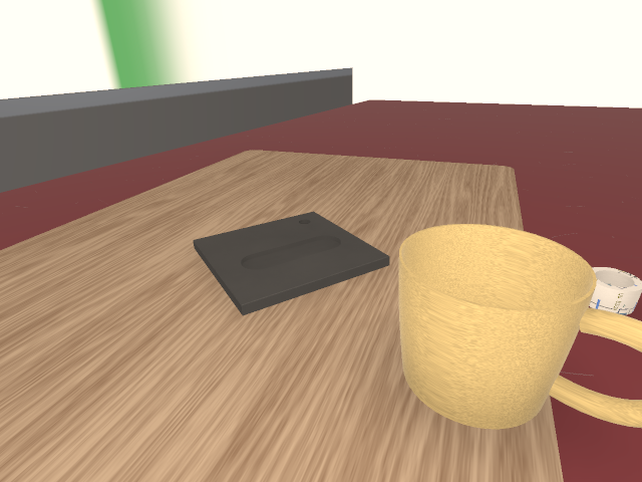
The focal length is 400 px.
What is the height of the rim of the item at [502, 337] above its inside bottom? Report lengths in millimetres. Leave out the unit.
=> 63
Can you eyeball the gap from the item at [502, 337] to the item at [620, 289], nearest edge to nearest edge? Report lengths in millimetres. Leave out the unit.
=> 73
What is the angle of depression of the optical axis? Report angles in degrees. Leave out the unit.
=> 25
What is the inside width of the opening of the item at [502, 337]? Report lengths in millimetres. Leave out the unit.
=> 77
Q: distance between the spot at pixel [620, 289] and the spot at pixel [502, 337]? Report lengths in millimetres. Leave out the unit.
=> 146
